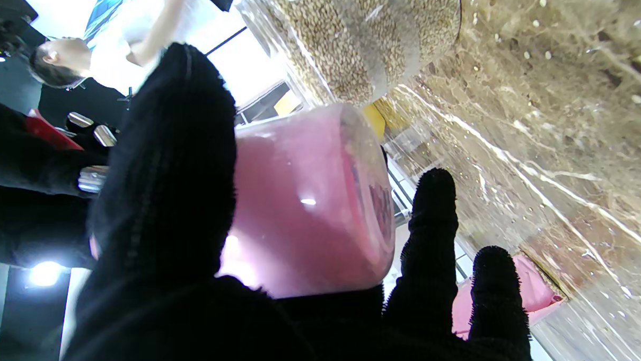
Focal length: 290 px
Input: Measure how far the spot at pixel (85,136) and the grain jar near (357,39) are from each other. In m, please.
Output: 0.195 m
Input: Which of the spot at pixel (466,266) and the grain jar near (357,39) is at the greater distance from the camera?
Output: Looks like the spot at pixel (466,266).
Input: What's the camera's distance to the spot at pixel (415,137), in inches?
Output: It's 13.1 in away.
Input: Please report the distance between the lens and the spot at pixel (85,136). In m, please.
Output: Approximately 0.202 m.
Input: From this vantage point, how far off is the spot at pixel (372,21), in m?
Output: Approximately 0.126 m.
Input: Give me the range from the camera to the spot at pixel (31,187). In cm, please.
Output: The camera is 13.6 cm from the spot at pixel (31,187).
